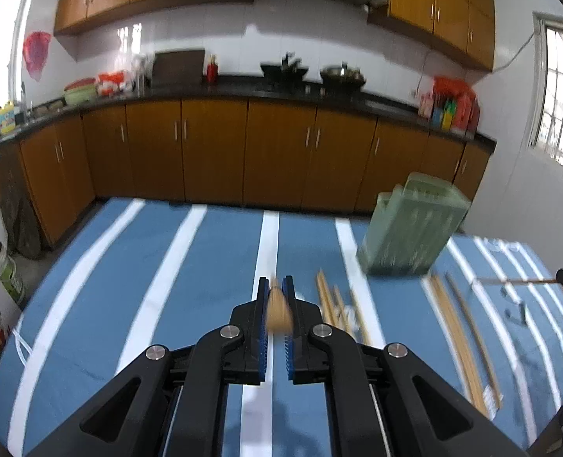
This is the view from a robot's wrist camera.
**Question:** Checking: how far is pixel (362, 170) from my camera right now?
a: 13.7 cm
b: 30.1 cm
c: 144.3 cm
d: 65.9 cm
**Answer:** c

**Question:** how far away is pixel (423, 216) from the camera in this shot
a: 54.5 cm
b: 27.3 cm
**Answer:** b

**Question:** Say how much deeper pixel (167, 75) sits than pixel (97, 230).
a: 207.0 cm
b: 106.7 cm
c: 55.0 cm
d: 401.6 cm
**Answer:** b

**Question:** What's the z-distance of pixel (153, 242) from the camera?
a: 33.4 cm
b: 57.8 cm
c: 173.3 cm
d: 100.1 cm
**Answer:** a

